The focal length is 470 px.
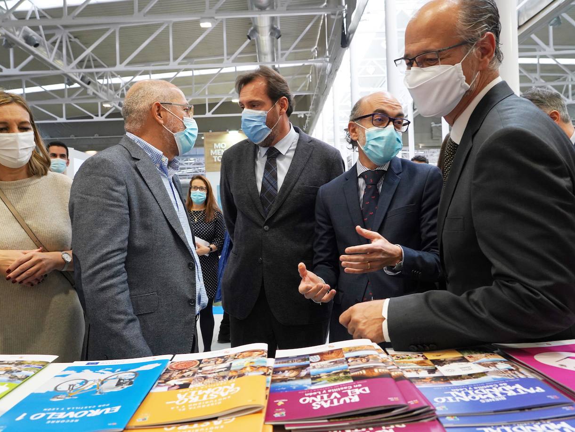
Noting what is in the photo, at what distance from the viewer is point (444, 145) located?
2138 millimetres

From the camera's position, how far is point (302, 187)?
239 centimetres

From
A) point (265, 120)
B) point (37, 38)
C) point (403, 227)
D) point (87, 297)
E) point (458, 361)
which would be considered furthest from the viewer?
point (37, 38)

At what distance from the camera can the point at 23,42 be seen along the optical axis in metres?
8.80

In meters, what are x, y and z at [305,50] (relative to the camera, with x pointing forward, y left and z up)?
(12.75, -0.48, 4.51)

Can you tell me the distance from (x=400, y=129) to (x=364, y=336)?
1.44 metres

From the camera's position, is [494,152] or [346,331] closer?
[494,152]

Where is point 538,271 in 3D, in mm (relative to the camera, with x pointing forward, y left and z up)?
(995, -528, -116)

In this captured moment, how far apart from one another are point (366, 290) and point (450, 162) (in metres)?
0.72

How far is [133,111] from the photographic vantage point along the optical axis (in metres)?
2.06

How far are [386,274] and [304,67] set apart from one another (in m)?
14.1

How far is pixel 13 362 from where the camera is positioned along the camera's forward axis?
1180mm

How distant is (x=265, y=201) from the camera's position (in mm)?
2423

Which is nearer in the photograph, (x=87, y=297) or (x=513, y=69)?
(x=87, y=297)

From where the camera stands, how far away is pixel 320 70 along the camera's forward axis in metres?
12.1

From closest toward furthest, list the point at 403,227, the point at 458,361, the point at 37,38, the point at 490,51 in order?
the point at 458,361
the point at 490,51
the point at 403,227
the point at 37,38

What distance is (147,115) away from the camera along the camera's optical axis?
2073 millimetres

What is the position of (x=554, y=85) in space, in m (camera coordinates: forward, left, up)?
(15.21, -8.55, 4.18)

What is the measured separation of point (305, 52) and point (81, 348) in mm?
12549

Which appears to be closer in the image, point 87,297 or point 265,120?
point 87,297

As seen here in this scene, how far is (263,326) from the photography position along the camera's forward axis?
2.40m

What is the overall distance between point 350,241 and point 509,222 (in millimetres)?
1124

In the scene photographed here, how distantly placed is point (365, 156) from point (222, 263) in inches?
77.1
